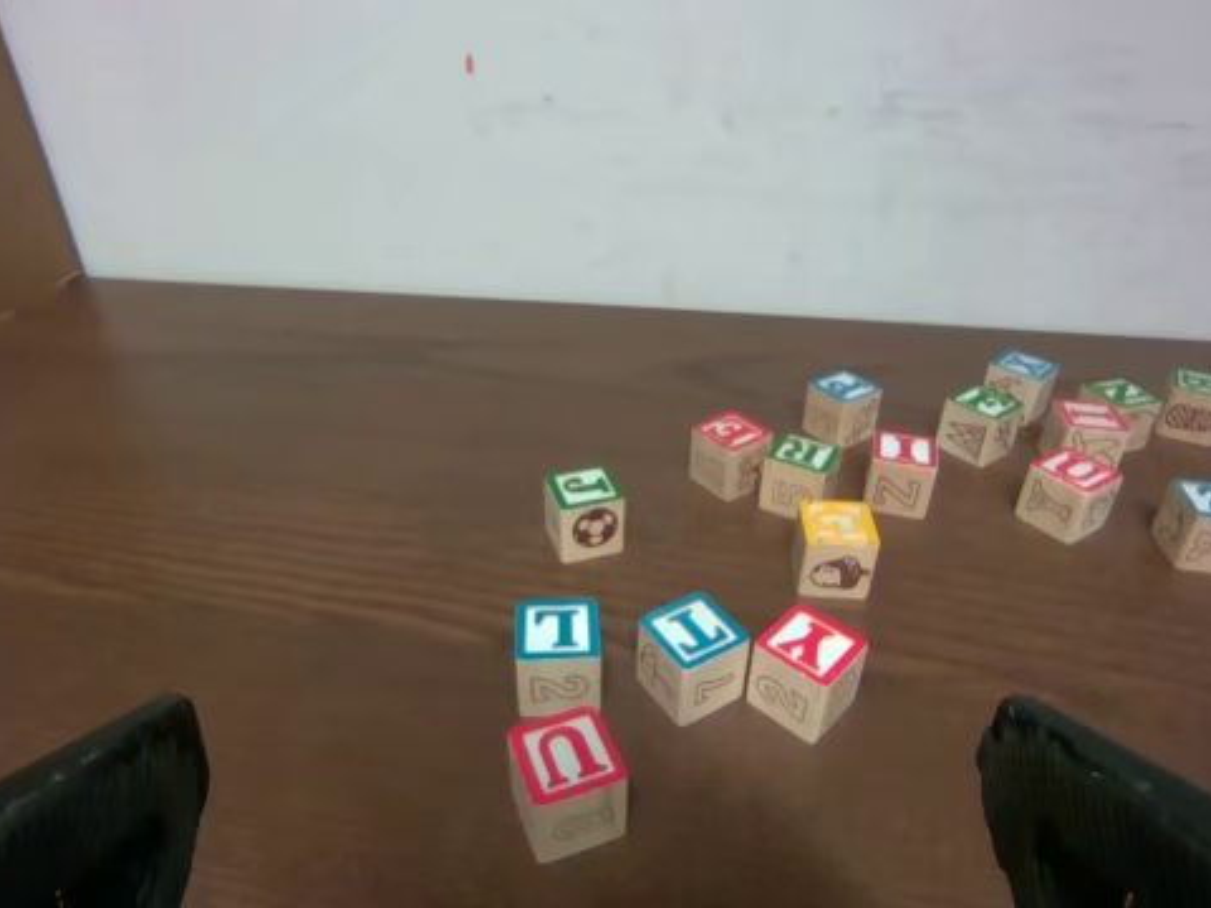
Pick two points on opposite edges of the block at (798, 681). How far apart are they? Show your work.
Real size ≈ 4.1 cm
Opposite edges: (773, 721), (834, 624)
Apparent size = √((834 - 773)² + (721 - 624)²) = 115 px
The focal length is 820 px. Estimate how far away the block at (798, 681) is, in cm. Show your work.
Distance from the camera = focal length · real size / apparent size = 820 · 4.1 / 115 = 29.2 cm
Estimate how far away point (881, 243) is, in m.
0.572
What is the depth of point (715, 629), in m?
0.296
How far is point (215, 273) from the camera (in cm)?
67.5
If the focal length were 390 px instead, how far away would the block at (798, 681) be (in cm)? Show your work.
Distance from the camera = focal length · real size / apparent size = 390 · 4.1 / 115 = 13.9 cm
